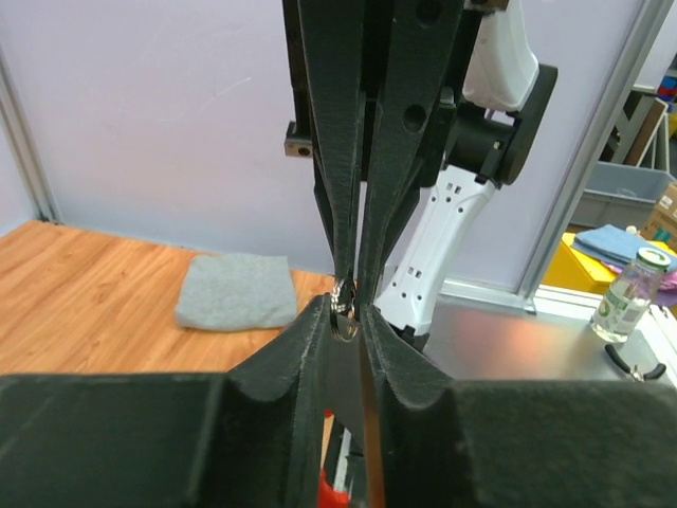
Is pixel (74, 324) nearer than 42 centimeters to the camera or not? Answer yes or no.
no
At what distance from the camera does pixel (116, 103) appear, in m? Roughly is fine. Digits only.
0.74
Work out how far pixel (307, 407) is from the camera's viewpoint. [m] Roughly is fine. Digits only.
0.07
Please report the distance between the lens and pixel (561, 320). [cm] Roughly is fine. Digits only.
77
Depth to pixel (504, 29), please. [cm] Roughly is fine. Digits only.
32
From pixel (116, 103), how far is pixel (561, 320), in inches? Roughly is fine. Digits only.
36
